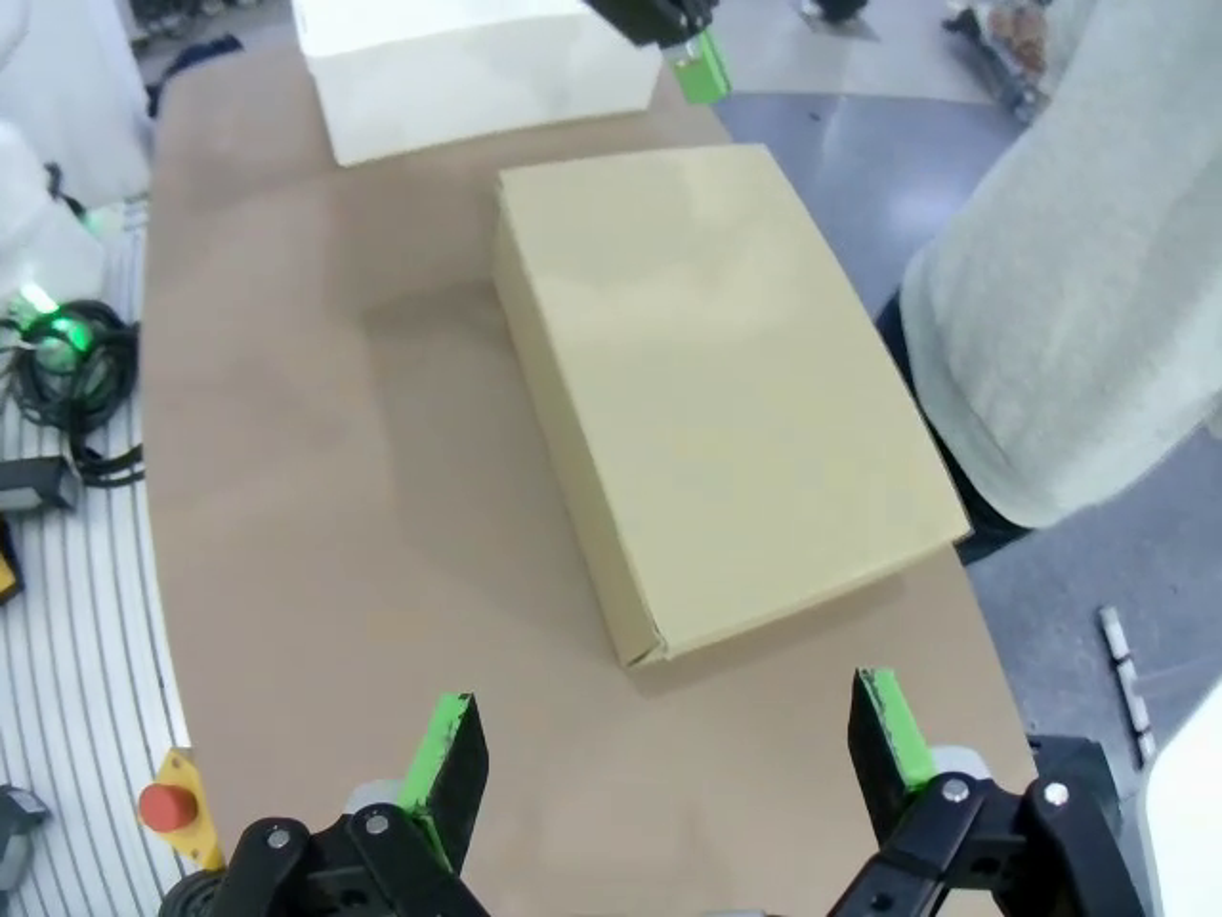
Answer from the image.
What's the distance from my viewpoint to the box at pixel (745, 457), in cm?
approx. 38.8 centimetres
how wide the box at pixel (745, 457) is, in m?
approx. 0.235 metres
